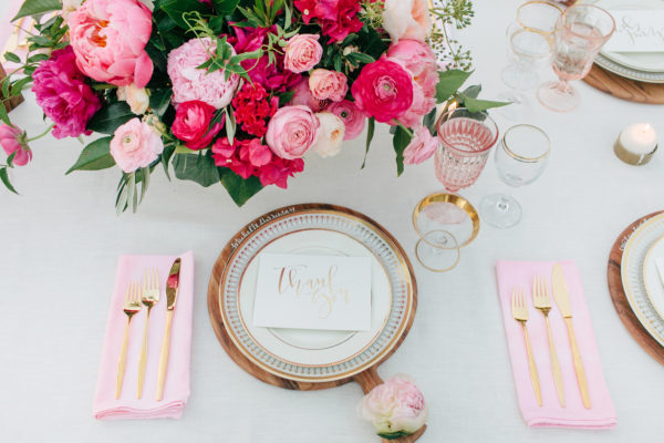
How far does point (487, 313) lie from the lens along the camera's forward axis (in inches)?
32.9

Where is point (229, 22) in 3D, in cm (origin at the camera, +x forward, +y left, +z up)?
(69, 15, 28)

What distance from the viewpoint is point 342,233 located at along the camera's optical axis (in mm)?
884

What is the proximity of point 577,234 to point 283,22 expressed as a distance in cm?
66

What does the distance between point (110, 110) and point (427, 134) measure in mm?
516

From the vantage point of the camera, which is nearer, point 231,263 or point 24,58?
point 231,263

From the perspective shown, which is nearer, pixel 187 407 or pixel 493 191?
pixel 187 407

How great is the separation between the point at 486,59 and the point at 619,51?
0.29 meters

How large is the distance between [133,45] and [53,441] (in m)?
0.59

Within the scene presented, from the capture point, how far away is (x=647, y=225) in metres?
0.90

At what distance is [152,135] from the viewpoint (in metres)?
0.71

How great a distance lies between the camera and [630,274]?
2.79ft

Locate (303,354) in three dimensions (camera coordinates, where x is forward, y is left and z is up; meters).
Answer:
(0.76, 0.04, -0.21)

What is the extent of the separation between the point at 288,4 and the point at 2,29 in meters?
0.82

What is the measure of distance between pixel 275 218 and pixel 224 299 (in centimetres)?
18

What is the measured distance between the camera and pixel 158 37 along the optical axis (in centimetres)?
71

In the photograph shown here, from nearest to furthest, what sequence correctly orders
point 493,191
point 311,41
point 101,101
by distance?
point 311,41
point 101,101
point 493,191

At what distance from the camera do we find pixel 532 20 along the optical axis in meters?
1.08

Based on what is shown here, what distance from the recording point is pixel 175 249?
2.95 ft

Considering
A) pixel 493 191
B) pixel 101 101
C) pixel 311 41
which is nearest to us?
pixel 311 41

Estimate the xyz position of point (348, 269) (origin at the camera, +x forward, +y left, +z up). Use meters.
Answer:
(0.84, -0.03, -0.08)

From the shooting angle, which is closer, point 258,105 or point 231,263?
point 258,105

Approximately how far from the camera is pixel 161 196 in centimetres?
97
